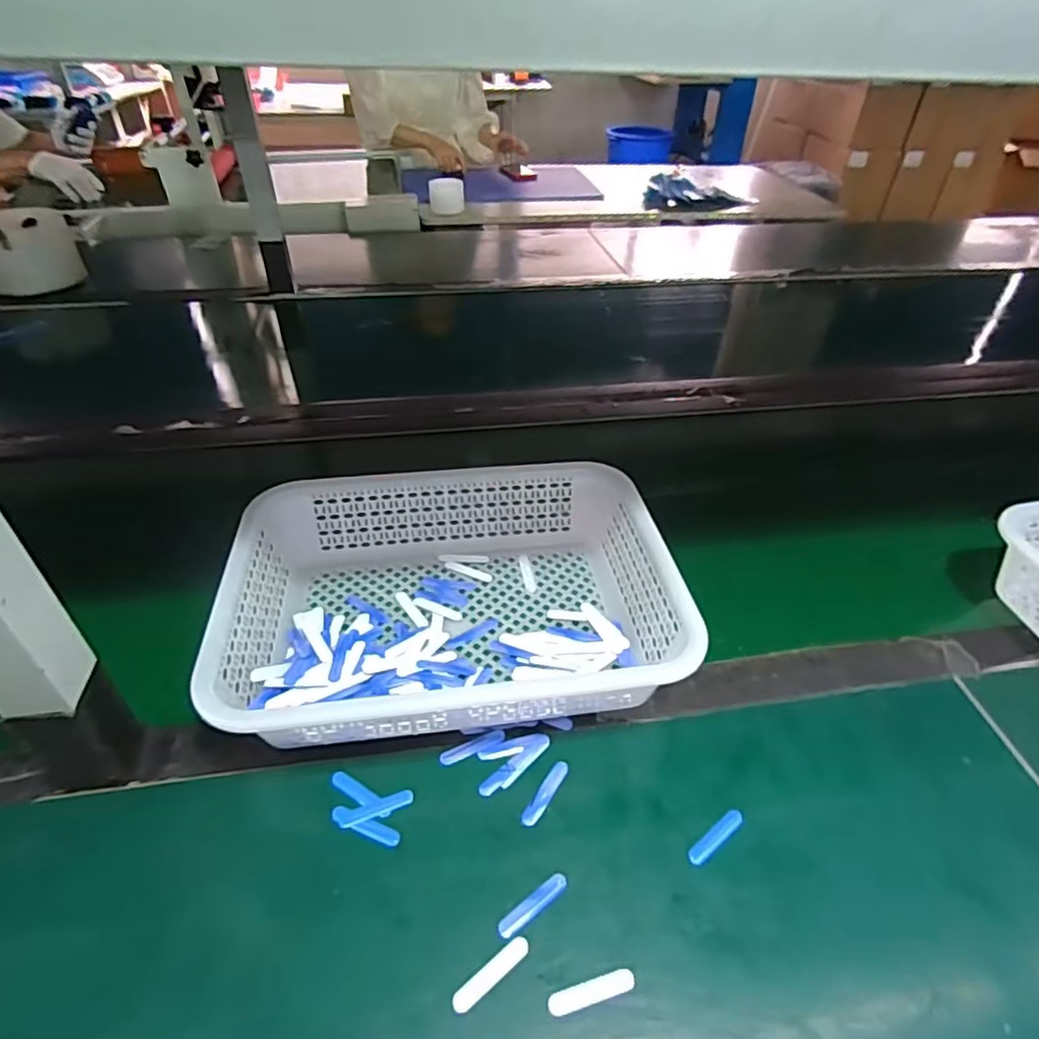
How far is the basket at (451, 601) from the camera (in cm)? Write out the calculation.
Edges: (191, 672), (708, 626)
True size ≈ 45.0 cm
Apparent size = sqrt((708 - 191)^2 + (672 - 626)^2) = 519 px
Focal length ≈ 620 px
Depth = focal length * true size / apparent size = 620 * 45.0 / 519 = 53.8 cm
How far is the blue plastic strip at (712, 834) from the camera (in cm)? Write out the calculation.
Edges: (689, 863), (741, 812)
True size ≈ 5.0 cm
Apparent size = sqrt((741 - 689)^2 + (863 - 812)^2) = 73 px
Depth = focal length * true size / apparent size = 620 * 5.0 / 73 = 42.5 cm
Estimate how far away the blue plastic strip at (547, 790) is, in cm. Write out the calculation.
Edges: (566, 762), (524, 827)
True size ≈ 5.5 cm
Apparent size = sqrt((566 - 524)^2 + (827 - 762)^2) = 77 px
Depth = focal length * true size / apparent size = 620 * 5.5 / 77 = 44.3 cm
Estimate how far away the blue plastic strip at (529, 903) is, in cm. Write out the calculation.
Edges: (499, 936), (565, 876)
True size ≈ 5.6 cm
Apparent size = sqrt((565 - 499)^2 + (936 - 876)^2) = 89 px
Depth = focal length * true size / apparent size = 620 * 5.6 / 89 = 39.0 cm
